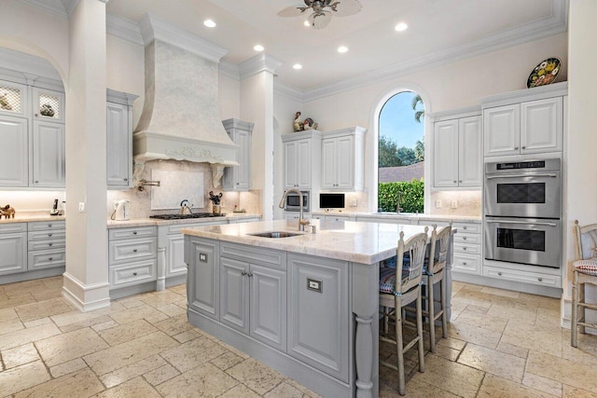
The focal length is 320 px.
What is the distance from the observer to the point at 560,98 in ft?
12.9

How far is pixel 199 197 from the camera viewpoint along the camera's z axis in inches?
217

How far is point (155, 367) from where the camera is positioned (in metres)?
2.41

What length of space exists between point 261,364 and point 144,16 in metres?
4.59

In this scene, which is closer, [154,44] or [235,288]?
[235,288]

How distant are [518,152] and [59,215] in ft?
22.7

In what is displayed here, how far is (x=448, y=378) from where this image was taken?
2.23 meters

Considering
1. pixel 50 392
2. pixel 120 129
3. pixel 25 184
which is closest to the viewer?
pixel 50 392

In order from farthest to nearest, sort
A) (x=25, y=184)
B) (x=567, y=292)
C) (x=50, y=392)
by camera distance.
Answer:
(x=25, y=184), (x=567, y=292), (x=50, y=392)

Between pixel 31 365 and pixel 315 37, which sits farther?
pixel 315 37

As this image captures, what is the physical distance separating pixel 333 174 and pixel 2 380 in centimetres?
539

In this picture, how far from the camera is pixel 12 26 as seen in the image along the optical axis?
11.7 ft

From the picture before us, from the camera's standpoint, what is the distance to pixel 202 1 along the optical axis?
13.1ft

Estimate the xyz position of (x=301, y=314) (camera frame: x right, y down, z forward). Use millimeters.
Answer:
(22, 783, 2184)

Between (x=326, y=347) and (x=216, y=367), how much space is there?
92 cm

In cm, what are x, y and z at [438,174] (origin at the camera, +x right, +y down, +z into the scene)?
(224, -39, 514)

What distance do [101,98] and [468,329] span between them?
14.9 feet

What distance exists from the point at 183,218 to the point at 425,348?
3.45 m

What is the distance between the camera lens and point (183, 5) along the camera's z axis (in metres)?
4.10

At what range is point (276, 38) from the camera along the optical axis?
4.93m

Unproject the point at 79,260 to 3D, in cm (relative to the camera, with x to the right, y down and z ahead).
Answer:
(-253, 71, 373)

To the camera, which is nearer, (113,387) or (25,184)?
(113,387)

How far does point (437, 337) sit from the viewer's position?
288 cm
